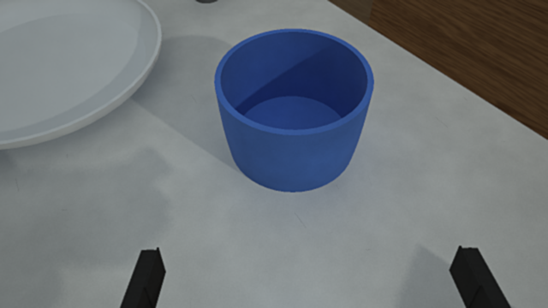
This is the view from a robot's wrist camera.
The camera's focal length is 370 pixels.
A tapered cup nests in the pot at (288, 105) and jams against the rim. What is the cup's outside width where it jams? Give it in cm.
10
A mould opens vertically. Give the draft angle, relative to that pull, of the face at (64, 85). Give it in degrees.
90
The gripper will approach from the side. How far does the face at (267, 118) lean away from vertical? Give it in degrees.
90
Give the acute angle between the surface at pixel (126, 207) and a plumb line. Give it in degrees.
90
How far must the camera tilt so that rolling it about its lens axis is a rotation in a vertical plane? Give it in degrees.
52
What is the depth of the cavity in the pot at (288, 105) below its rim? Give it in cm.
7
